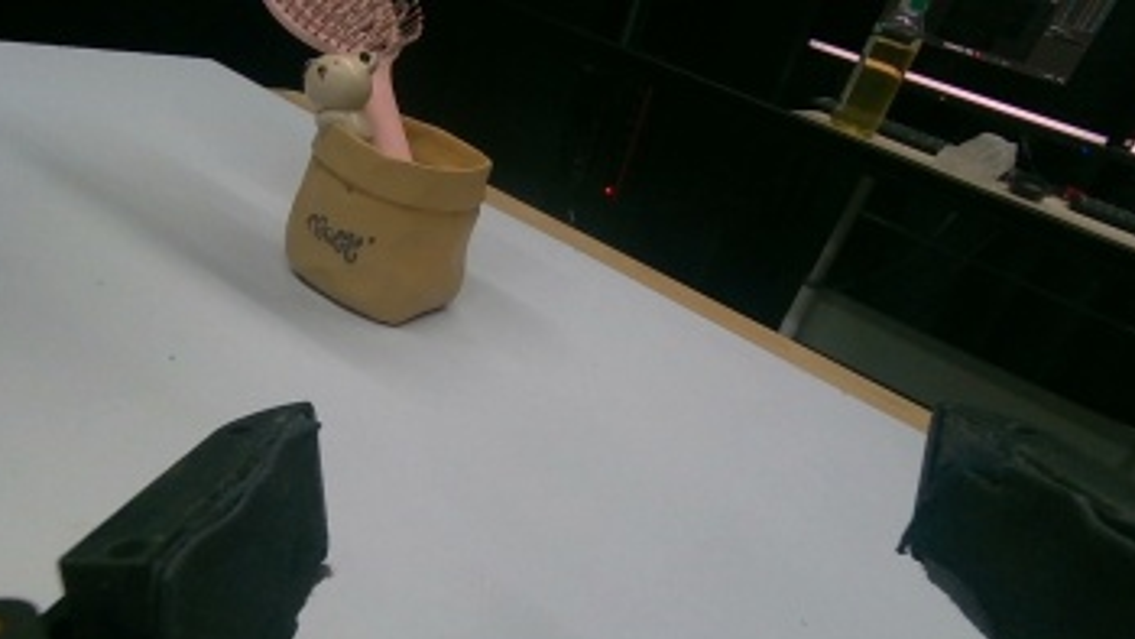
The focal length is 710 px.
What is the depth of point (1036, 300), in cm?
150.7
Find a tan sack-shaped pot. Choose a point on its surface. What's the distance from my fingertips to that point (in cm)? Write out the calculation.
Where the fingertips would meet: at (615, 430), depth ≈ 11.2 cm
Tan sack-shaped pot: at (387, 212), depth ≈ 29.8 cm
Forward = object depth - fingertip depth = 29.8 - 11.2 = 18.6 cm
Right of the fingertips ≈ -8.1 cm
Down from the fingertips ≈ -8.1 cm
Distance = √(forward² + right² + down²) = √(18.6² + (-8.1)² + (-8.1)²) = 21.8 cm
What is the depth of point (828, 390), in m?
0.421
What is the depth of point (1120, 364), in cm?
145.7
